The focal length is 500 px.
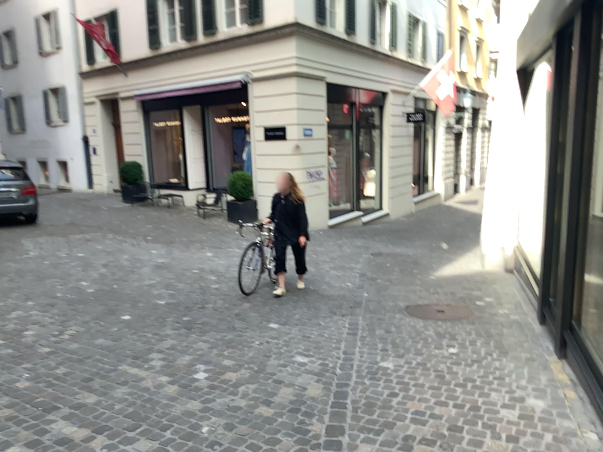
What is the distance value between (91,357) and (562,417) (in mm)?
3351

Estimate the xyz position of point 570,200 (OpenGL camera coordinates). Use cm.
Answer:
(205, 20, -373)

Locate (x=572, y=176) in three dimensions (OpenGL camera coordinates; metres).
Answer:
(2.04, 0.37, -3.69)

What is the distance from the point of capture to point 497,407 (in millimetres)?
3076

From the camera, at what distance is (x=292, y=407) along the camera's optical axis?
10.5 ft

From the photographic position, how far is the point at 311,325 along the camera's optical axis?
16.4 ft

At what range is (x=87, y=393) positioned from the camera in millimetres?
3314

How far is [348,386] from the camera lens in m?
3.53

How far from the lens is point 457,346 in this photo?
13.8 feet

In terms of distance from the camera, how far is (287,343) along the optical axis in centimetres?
443

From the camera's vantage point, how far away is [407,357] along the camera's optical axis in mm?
4023

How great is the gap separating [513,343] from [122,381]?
10.3ft

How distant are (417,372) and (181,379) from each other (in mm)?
1735

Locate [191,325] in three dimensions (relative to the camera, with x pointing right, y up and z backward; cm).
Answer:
(-104, -97, -489)

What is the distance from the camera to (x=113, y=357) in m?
3.97
